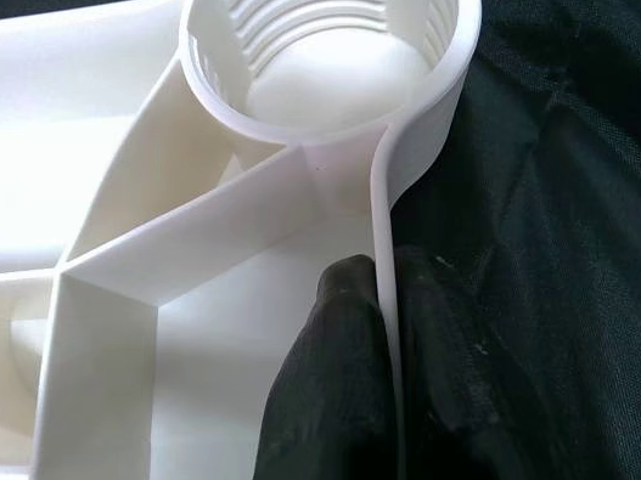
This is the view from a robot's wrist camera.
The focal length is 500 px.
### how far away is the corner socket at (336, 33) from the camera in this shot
14.1cm

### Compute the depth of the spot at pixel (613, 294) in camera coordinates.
10.2cm

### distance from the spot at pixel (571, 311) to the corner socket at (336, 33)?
9.7cm

